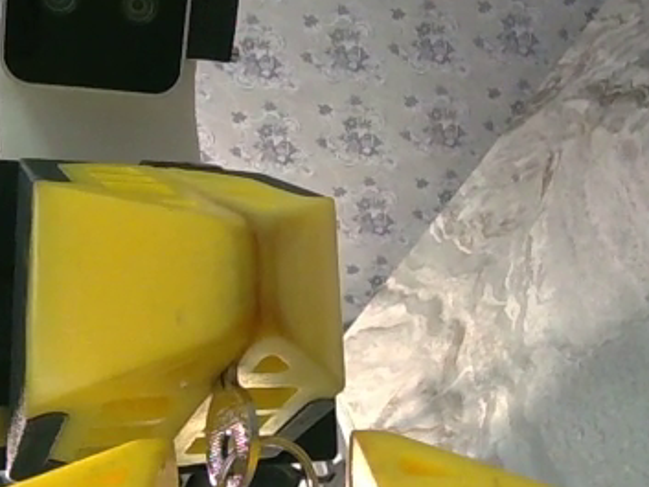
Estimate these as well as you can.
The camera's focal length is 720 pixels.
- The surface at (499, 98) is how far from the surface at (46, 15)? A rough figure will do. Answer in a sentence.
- The segment joining the surface at (46, 15) and the surface at (499, 98) has a length of 64 centimeters.
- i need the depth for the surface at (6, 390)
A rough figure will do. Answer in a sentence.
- The surface at (6, 390) appears at a camera distance of 15 centimeters.
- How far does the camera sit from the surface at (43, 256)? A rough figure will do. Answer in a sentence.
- In camera coordinates, the surface at (43, 256) has a depth of 10 centimeters.
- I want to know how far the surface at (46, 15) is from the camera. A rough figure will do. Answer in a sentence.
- The distance between the lens and the surface at (46, 15) is 16 centimeters.
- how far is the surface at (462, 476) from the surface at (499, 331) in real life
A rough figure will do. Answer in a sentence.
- The Euclidean distance from the surface at (499, 331) to the surface at (462, 476) measures 46 centimeters.
